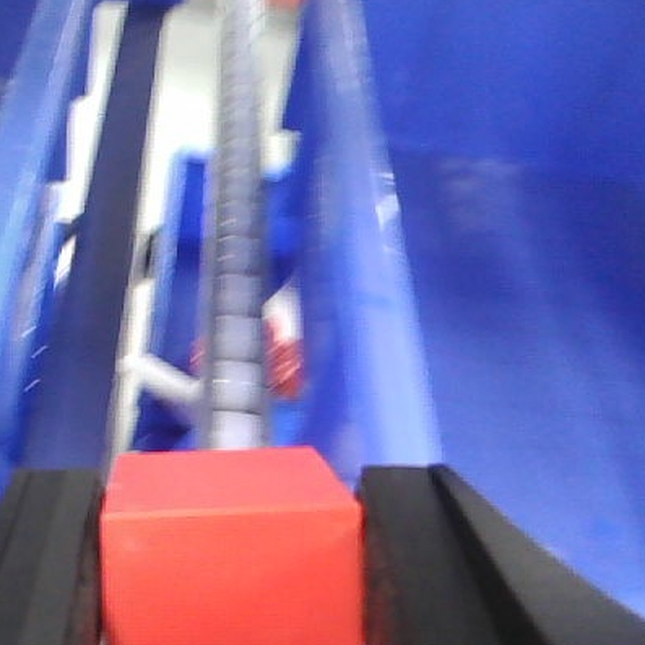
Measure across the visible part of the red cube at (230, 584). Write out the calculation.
Real span ≈ 3.2 cm
Endpoints: (105, 587), (362, 582)
Apparent span = √((362 - 105)² + (587 - 582)²) = 257 px
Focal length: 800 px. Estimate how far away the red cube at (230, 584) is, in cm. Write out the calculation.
Depth = focal length · real span / apparent span = 800 · 3.2 / 257 = 10.0 cm
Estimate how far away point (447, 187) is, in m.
0.622
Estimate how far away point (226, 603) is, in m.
0.099
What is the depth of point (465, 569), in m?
0.087
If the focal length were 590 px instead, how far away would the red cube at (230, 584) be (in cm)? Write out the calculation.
Depth = focal length · real span / apparent span = 590 · 3.2 / 257 = 7.3 cm
